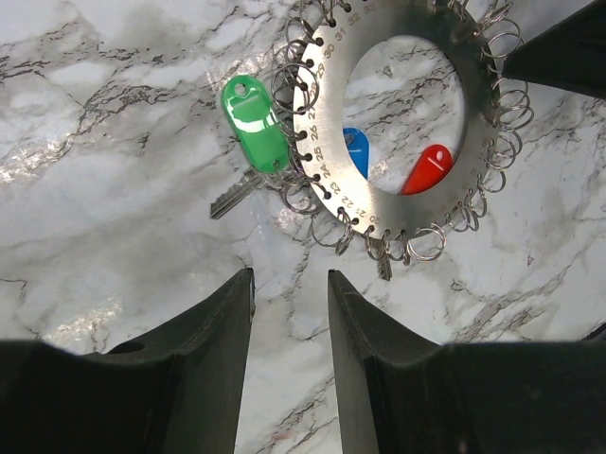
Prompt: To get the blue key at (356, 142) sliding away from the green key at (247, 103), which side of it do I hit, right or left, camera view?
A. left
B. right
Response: A

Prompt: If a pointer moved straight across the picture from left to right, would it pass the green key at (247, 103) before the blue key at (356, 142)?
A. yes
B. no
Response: A

